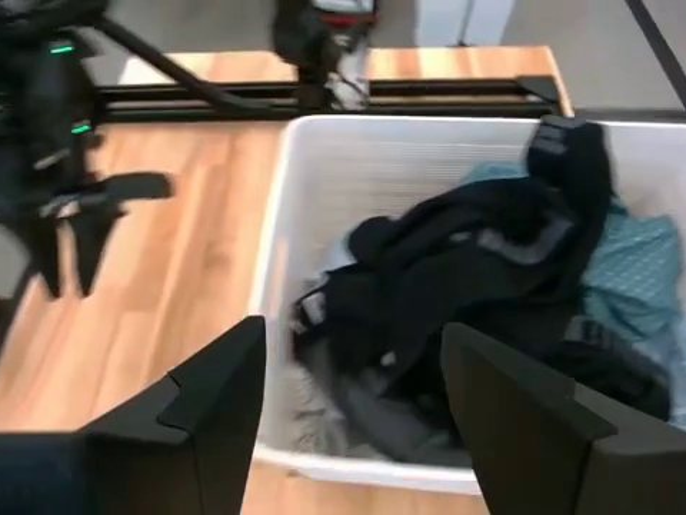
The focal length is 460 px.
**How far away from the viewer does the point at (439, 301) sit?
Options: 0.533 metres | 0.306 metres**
0.306 metres

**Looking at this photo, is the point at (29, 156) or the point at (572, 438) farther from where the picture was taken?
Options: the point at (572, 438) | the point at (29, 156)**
the point at (29, 156)

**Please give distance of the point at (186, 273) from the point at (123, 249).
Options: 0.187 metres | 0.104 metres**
0.104 metres

